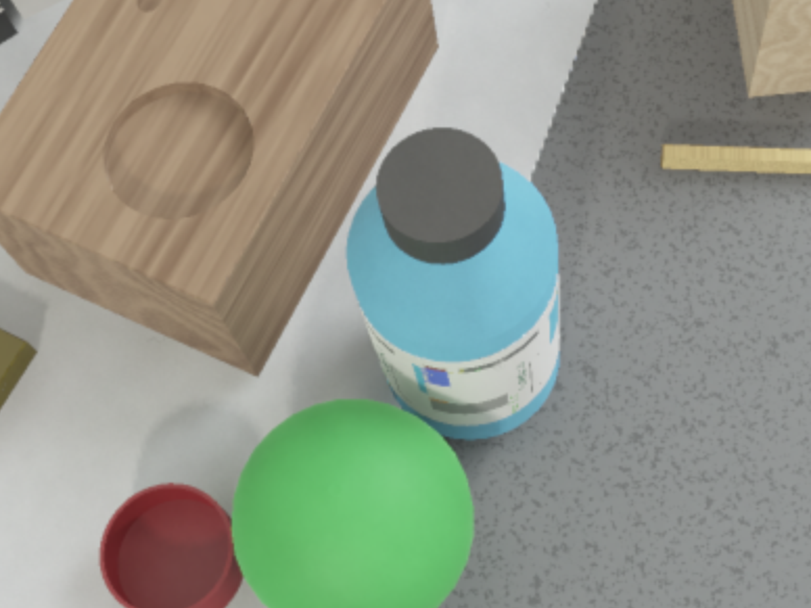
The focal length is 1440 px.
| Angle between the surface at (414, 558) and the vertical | 40 degrees |
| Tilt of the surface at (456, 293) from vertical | 31 degrees |
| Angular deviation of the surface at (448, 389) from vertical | 0 degrees |
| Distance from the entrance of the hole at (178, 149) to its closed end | 0.2 in |
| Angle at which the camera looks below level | 67 degrees |
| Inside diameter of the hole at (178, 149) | 1.7 in |
